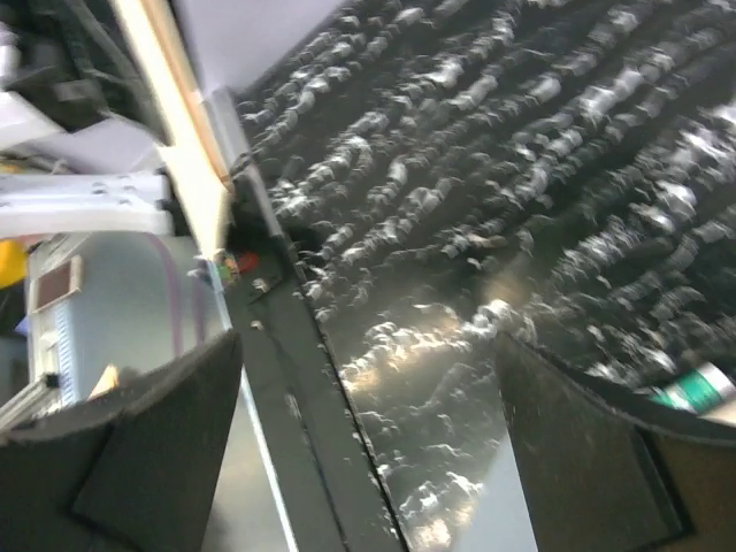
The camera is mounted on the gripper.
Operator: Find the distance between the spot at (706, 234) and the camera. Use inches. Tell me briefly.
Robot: From the lens, the spot at (706, 234) is about 15.2 in away.
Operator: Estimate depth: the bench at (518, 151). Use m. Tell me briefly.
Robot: In camera coordinates, the bench at (518, 151) has a depth of 0.487 m.
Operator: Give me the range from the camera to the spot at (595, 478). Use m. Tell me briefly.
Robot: The spot at (595, 478) lies at roughly 0.082 m from the camera.
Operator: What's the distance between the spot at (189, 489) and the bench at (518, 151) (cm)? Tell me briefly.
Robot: The distance of the spot at (189, 489) from the bench at (518, 151) is about 47.1 cm.
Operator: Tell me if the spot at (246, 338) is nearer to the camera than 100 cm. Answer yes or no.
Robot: yes
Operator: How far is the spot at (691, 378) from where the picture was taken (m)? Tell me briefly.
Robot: From the viewpoint of this photo, the spot at (691, 378) is 0.356 m away.
